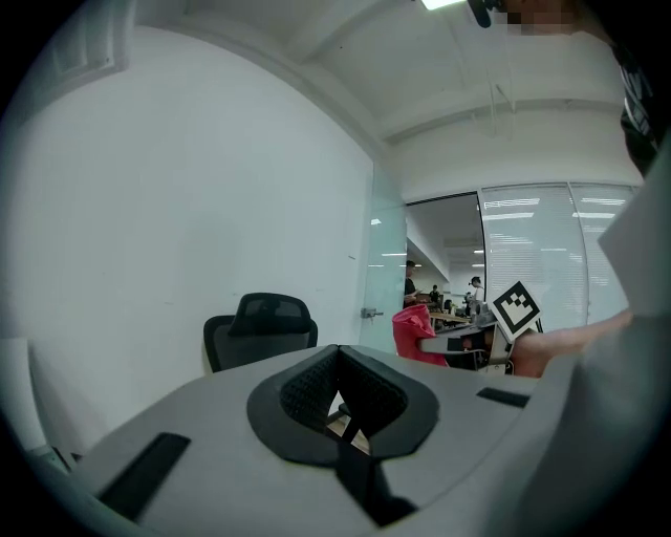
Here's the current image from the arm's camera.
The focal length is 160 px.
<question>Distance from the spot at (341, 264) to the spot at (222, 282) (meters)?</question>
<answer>0.777 m.</answer>
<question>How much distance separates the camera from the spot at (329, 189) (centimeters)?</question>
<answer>109.6 cm.</answer>
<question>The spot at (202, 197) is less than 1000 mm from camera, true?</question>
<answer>Yep.</answer>
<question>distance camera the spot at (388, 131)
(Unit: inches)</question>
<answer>76.7 in.</answer>
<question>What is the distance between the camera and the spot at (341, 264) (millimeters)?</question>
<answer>1163 mm.</answer>
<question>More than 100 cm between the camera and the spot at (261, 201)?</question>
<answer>Nope.</answer>
